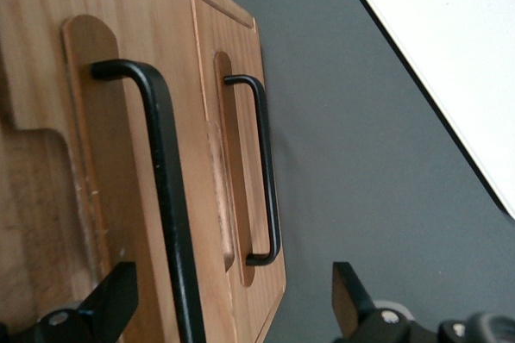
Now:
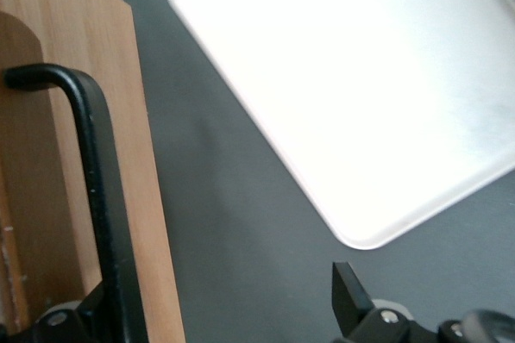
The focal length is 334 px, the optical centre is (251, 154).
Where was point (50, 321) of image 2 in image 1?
on the gripper
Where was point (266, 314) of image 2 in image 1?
[414, 289]
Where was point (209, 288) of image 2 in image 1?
[352, 257]
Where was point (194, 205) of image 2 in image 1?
[345, 173]
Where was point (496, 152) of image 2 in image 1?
out of view
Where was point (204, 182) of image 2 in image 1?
[358, 149]
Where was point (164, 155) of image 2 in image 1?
[316, 120]
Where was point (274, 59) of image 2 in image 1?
[458, 18]
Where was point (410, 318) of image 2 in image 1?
on the gripper
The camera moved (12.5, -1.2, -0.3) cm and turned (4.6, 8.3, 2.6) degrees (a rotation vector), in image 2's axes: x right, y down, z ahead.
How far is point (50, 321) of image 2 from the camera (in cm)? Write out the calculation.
In image 1: it moves with the camera, so can't triangulate
Depth by eye ≈ 9.5 cm
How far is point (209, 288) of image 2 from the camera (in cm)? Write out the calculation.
In image 1: (352, 257)
Lens distortion: small
With the camera's turn undone = (352, 257) rotated by (-4.6, -8.3, -2.6) degrees = (308, 280)
Disparity in x = 308 - 209 = 99 px
Pixels from centre = 308 - 251 = 57 px
Depth = (focal length * move right - pixels from centre * move ahead) / disparity = (334 * 12.5 - 57 * (-0.3)) / 99 = (4175 - (-17.1)) / 99 = 4192.1 / 99 = 42.3 cm
